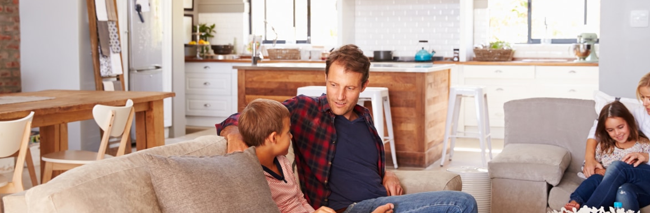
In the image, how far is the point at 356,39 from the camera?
846cm

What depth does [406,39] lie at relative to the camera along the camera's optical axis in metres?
8.29

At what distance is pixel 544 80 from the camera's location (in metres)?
6.96

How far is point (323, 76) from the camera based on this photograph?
19.0 feet

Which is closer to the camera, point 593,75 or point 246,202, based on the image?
point 246,202

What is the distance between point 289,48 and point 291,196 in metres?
6.82

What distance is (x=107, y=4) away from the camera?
602 cm

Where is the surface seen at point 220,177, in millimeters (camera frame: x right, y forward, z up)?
(-257, 1748, -175)

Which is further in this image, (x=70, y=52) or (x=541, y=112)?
(x=70, y=52)

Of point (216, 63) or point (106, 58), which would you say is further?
point (216, 63)

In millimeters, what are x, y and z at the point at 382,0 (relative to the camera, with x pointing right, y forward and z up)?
(675, 8279, 1238)

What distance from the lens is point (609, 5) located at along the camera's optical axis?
4.18 meters

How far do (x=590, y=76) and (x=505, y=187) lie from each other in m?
4.00

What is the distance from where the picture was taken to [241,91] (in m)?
6.09

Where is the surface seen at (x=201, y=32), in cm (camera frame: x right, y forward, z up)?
(-154, 883, 93)

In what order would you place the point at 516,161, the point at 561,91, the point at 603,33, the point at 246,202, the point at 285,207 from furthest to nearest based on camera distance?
the point at 561,91 → the point at 603,33 → the point at 516,161 → the point at 285,207 → the point at 246,202

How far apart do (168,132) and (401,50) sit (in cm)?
287

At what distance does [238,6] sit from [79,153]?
512 cm

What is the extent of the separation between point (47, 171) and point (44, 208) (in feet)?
8.23

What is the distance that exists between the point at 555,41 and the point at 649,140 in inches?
186

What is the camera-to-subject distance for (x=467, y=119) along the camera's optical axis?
24.0 ft

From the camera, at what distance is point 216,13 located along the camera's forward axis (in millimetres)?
8960

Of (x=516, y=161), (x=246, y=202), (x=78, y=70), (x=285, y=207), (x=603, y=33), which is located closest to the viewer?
(x=246, y=202)
